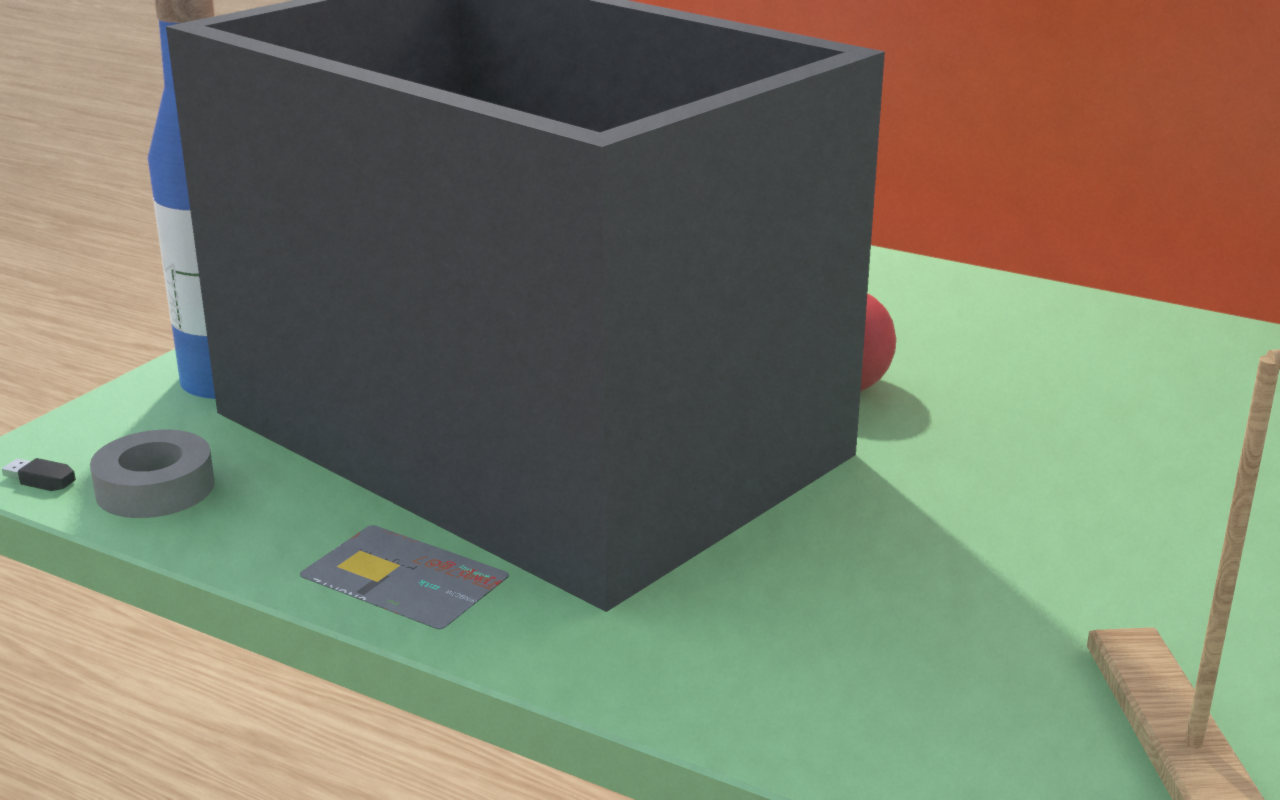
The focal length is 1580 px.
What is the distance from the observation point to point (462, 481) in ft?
2.500

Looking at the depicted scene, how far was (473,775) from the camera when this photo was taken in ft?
5.048

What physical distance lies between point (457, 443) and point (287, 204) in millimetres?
149

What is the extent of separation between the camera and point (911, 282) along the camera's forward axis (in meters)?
1.074

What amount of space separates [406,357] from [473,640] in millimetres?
144

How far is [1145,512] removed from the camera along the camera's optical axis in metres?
0.802

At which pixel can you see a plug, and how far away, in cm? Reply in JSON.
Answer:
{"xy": [40, 473], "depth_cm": 81.7}

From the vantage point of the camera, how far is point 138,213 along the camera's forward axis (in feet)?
9.706

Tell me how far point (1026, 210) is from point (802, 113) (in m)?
0.555

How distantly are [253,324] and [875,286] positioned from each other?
0.431 meters

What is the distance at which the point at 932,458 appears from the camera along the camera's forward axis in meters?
0.852

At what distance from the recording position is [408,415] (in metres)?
0.773

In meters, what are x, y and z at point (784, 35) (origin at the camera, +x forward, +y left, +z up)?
(0.785, -0.072, 0.181)

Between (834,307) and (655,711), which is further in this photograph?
(834,307)

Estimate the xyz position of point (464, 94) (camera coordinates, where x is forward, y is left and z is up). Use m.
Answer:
(0.948, 0.105, 0.183)

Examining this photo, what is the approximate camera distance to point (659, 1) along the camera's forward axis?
131.5cm

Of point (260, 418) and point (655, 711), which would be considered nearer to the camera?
point (655, 711)

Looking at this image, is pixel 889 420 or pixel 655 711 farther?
pixel 889 420
